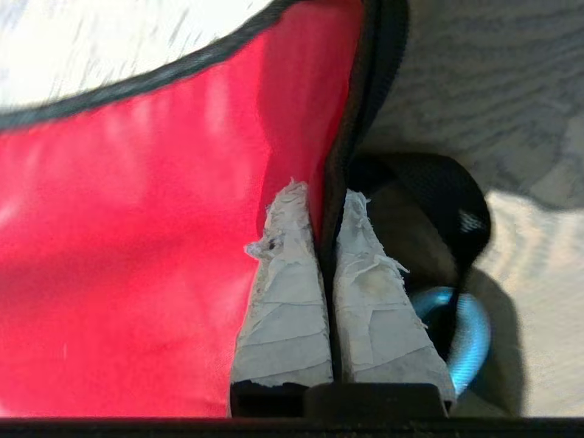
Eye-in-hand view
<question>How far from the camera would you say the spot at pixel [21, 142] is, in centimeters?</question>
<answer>About 22.8 cm.</answer>
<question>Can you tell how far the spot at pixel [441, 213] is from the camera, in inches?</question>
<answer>About 7.6 in.</answer>
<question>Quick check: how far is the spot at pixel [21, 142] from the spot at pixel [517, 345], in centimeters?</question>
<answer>About 33.5 cm.</answer>
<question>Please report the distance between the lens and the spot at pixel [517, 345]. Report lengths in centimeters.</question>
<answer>About 25.3 cm.</answer>
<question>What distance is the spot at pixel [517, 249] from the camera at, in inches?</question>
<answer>About 8.6 in.</answer>
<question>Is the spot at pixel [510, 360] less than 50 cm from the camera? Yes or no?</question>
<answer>Yes.</answer>
